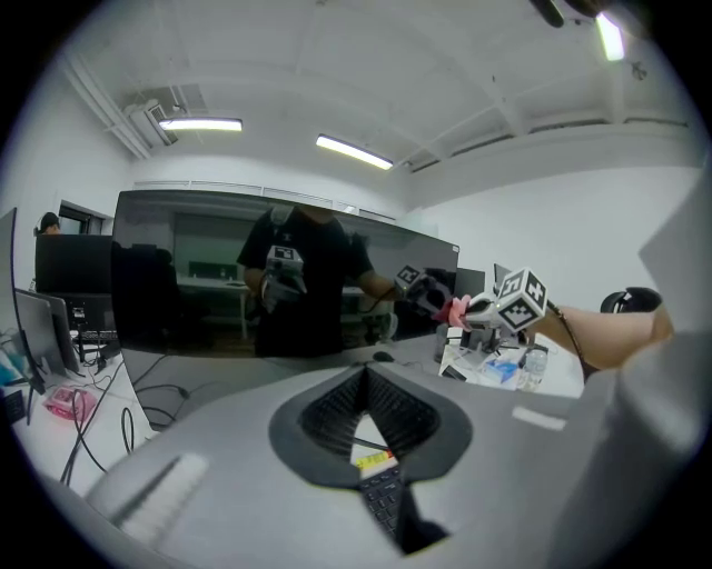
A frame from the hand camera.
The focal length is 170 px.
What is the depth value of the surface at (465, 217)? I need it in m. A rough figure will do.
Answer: Close to 2.30 m.
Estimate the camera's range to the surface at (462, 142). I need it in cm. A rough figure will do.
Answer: The depth is 217 cm.
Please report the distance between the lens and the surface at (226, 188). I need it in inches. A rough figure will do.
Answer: Close to 75 in.
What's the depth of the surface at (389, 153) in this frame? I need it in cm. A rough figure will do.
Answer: Depth: 284 cm.
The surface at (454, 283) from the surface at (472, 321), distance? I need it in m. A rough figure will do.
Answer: About 0.09 m, straight-line.
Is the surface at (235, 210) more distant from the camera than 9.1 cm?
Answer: yes
